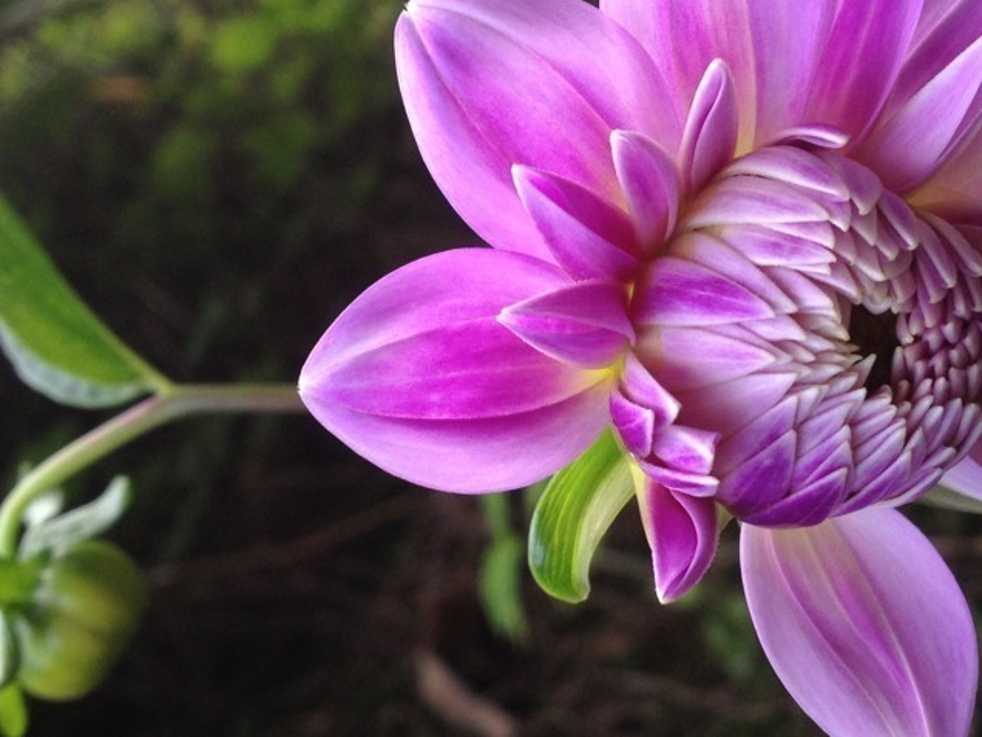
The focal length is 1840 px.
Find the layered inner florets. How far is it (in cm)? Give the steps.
Location: (808, 342)
Endpoints: (630, 450), (967, 246)
Size in the image = √((967 - 630)² + (450 - 246)²) = 394 px
Real size ≈ 3.8 cm
Distance from the camera = focal length · real size / size in the image = 1840 · 3.8 / 394 = 17.7 cm
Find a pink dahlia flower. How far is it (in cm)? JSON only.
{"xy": [782, 271], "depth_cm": 17.7}
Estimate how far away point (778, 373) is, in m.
0.176
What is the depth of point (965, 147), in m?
0.184
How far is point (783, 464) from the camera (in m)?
0.173
